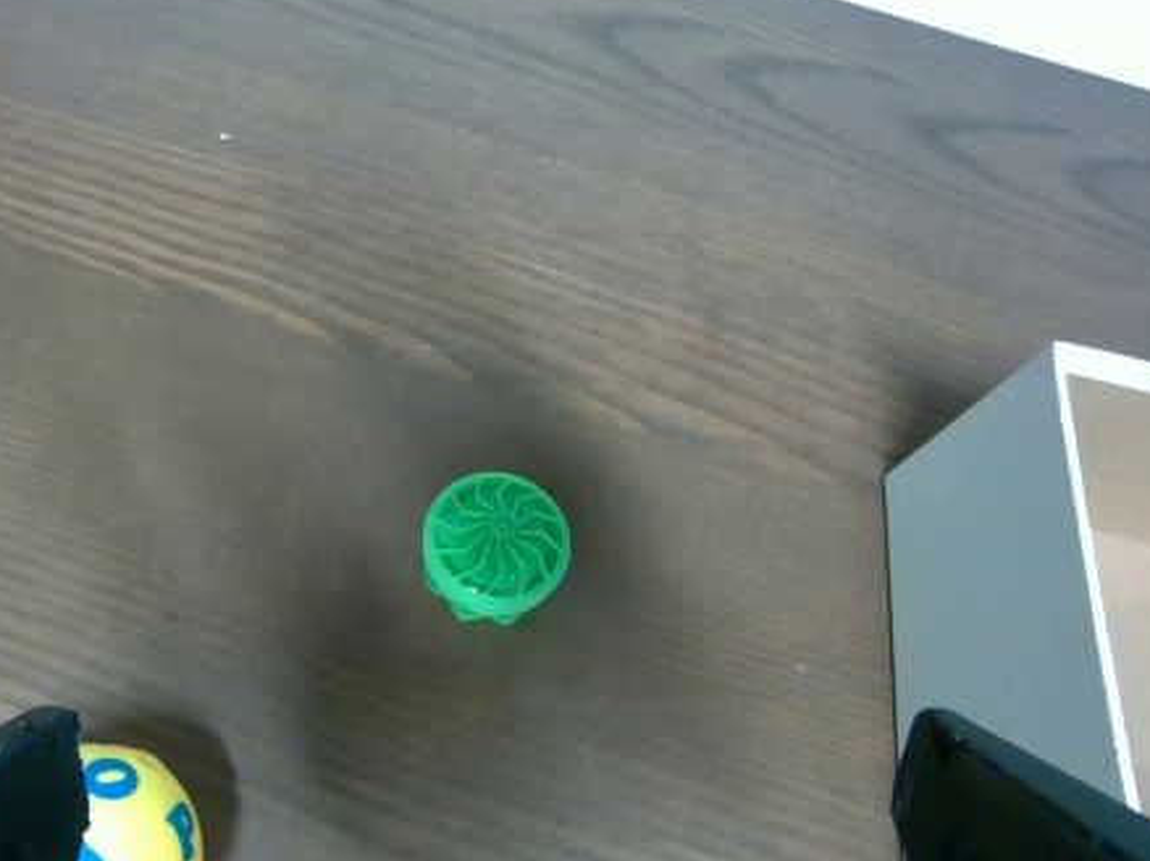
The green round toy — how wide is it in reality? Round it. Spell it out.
Five centimetres.
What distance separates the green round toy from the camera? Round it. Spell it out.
Twenty-nine centimetres.
